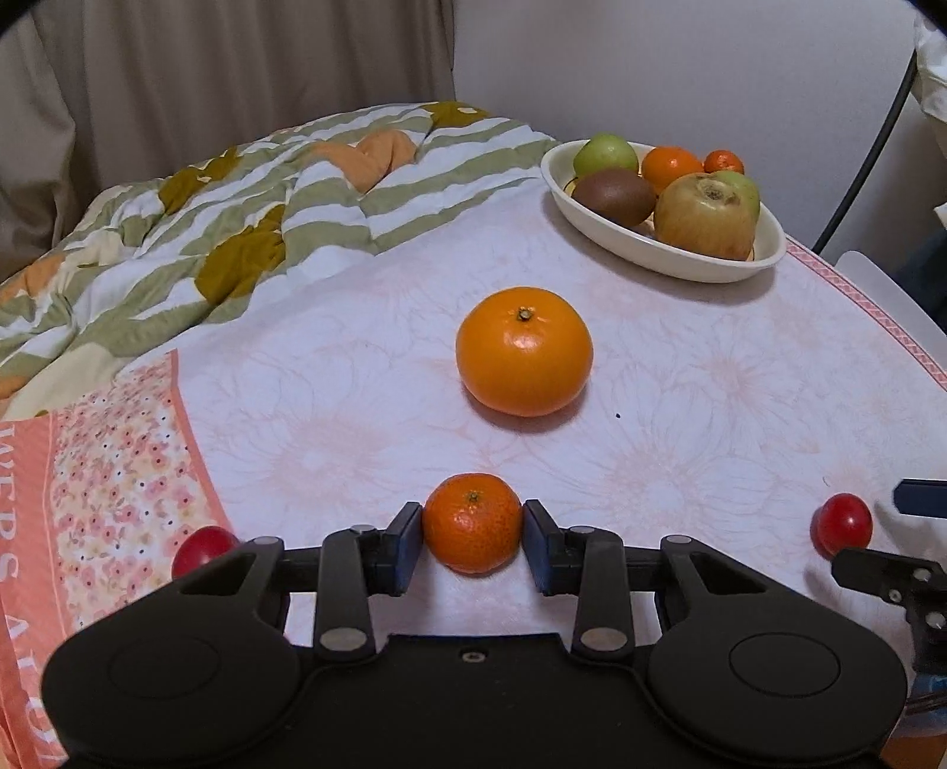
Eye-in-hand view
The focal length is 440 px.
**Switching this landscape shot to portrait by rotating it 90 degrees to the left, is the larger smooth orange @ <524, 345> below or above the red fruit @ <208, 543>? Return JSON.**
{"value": "above"}

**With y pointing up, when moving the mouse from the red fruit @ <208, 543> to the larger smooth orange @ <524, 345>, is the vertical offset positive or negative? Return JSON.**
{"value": "positive"}

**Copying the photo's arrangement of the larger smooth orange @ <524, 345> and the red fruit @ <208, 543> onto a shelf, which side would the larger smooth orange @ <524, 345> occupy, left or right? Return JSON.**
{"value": "right"}

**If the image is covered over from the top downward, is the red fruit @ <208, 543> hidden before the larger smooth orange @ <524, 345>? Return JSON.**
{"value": "no"}

